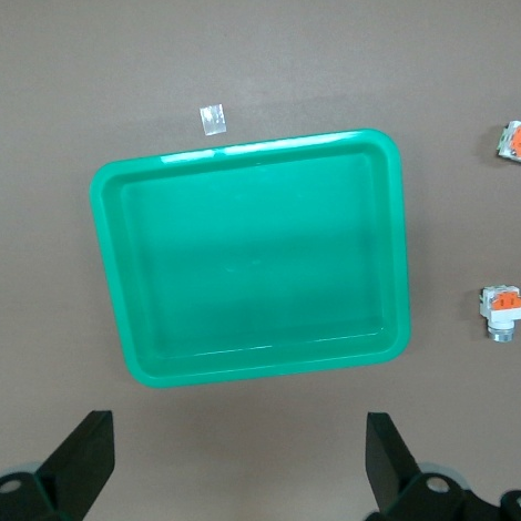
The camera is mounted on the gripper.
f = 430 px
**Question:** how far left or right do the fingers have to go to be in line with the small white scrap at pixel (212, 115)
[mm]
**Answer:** 52 mm left or so.

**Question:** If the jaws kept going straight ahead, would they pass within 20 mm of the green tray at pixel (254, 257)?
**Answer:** No

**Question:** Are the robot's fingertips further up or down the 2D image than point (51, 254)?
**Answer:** In the 2D image, the robot's fingertips appear further down.

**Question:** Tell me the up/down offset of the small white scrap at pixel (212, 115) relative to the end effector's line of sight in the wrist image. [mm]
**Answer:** About 193 mm up.

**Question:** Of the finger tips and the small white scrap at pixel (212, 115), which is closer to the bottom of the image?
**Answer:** The finger tips are nearer the bottom of the image than the small white scrap at pixel (212, 115).

